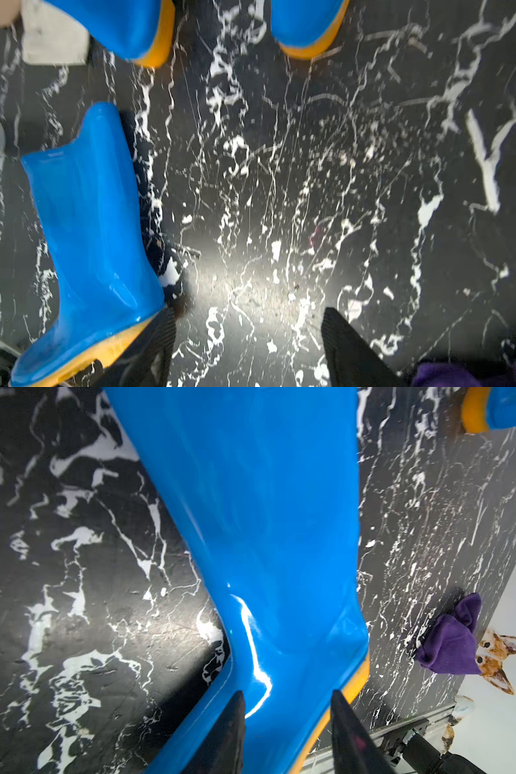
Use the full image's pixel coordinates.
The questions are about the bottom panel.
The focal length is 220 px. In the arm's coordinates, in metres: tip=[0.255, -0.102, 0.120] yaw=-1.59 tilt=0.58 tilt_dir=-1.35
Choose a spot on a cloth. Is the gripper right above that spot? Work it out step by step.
Cloth: at (453, 641)
Going straight down, the gripper lands at: (232, 625)
Error right in the image: about 0.403 m
Error up in the image: about -0.159 m
Image right, in the arm's axes = (cos(yaw), sin(yaw)) = (cos(-1.59), sin(-1.59)) = (-0.019, -1.000)
Image up, in the arm's axes = (-sin(yaw), cos(yaw)) = (1.000, -0.019)
Move = error right * image right + error up * image up = 0.403 * (-0.019, -1.000) + (-0.159) * (1.000, -0.019) = (-0.167, -0.400) m
Target = tip + move = (0.255, -0.102) + (-0.167, -0.400) = (0.088, -0.502) m
Length of the move = sqrt((-0.167)^2 + (-0.400)^2) = 0.433 m
Lined up (within 0.02 m)? 0.433 >= 0.02, so no
